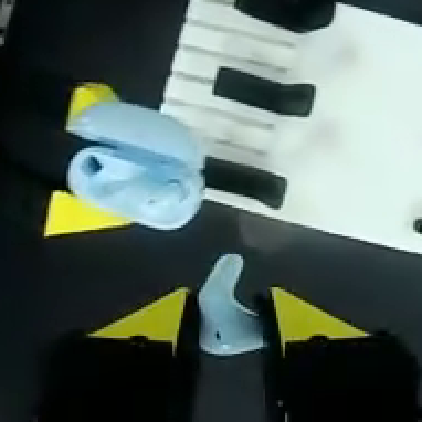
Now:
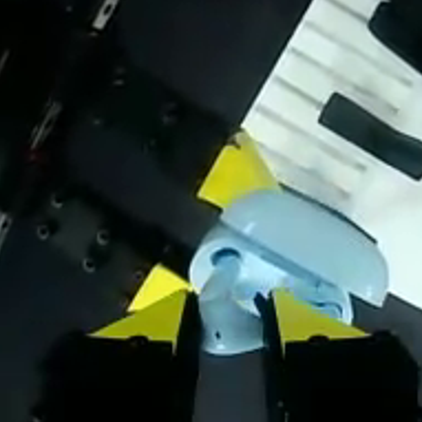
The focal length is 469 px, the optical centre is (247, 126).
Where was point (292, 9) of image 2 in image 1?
[176, 15]
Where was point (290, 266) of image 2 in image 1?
[127, 152]
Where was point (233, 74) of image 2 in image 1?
[142, 79]
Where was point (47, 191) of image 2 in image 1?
out of view
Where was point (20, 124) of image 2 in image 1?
out of view
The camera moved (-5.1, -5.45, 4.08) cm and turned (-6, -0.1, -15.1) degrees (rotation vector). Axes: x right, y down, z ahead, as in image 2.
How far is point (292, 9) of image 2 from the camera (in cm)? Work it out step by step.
Match in image 1: (176, 15)
Lens distortion: small
With the camera's turn undone = (176, 15) rotated by (6, 0.1, 15.1) degrees = (213, -53)
Shift in x = 213 - 292 = -79 px
Pixels from centre = 213 - 247 = -34 px
Depth = (focal length * move right - pixels from centre * move ahead) / shift = (469 * (-5.1) - (-34) * 4.08) / (-79) = (-2391.9 - (-138.72)) / (-79) = -2253.18 / (-79) = 28.5 cm
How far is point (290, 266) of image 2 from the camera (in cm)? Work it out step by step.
Match in image 1: (127, 152)
Lens distortion: too large to triangulate
Depth by eye ≈ 11.7 cm
